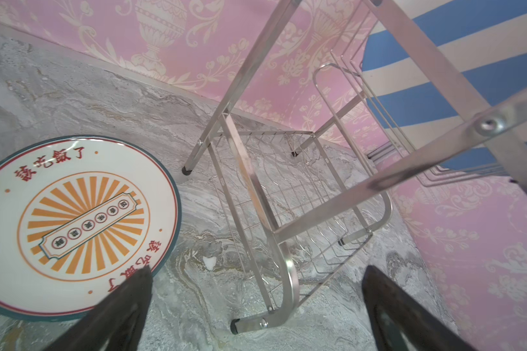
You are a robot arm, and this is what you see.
**Question:** How far are you from the dish rack at pixel x=303, y=219? Measure from the fingertips.
**Answer:** 4.2 inches

